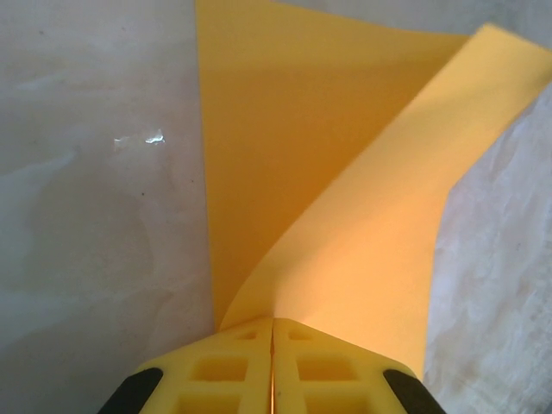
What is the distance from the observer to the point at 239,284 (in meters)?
0.085

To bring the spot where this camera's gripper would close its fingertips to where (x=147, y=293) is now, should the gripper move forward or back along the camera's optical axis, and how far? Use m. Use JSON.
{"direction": "back", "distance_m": 0.021}

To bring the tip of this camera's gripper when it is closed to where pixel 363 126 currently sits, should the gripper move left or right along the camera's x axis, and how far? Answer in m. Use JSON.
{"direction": "right", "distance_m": 0.026}

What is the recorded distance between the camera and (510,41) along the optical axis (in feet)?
0.444

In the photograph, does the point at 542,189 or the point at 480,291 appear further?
the point at 542,189

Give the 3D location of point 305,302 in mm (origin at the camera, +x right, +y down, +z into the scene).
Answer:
(10, 27, 100)

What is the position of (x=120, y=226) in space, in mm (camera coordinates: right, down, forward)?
(-30, 3, 67)

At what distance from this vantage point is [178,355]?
68 mm

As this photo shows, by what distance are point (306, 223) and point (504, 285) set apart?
0.528 feet

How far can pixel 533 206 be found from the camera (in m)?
0.191

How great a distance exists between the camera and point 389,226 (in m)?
0.116

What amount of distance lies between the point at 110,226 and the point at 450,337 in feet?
0.542

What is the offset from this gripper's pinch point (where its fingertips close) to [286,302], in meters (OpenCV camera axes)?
(0.004, -0.008, 0.002)

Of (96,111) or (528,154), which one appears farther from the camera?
(528,154)

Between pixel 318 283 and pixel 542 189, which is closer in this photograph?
pixel 318 283

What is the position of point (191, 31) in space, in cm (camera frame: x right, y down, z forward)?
(-1.6, -3.5, 6.7)

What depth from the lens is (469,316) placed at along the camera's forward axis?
17.2 centimetres

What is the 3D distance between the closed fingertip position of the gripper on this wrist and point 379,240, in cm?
4.8

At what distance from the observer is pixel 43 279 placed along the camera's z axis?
6.1cm

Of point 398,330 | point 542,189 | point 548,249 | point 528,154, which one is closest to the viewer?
point 398,330

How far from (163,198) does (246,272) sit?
1.11 inches

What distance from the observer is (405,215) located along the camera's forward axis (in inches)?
4.71

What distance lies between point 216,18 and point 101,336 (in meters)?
0.069

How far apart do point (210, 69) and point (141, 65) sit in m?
0.014

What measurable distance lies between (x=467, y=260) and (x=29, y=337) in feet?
0.543

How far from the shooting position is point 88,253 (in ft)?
0.212

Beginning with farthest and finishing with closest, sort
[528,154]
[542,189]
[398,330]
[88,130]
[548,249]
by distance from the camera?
[548,249], [542,189], [528,154], [398,330], [88,130]
